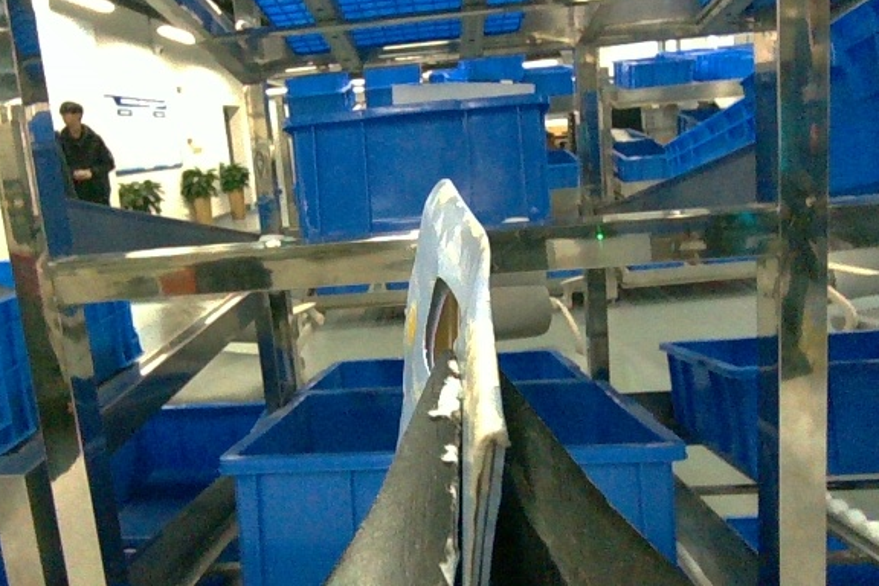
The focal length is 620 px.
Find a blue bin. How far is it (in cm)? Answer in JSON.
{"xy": [368, 165], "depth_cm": 81.3}
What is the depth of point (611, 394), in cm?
85.6
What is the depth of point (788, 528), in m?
0.525
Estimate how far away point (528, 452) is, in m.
0.074
